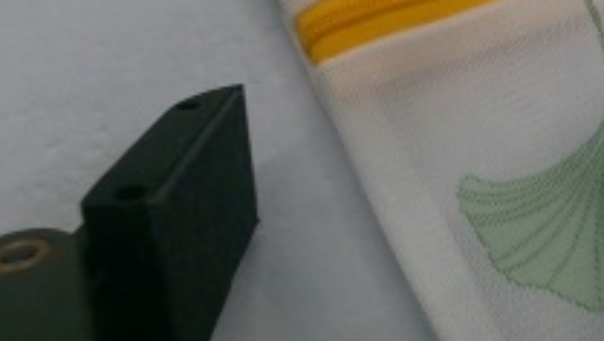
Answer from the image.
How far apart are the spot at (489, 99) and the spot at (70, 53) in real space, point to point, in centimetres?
8.1
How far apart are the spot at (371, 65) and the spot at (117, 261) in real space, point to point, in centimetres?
6.2
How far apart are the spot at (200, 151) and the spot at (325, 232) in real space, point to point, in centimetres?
3.4
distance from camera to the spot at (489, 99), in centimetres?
11.3
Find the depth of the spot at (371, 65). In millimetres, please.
117
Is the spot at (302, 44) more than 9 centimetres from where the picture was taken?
yes
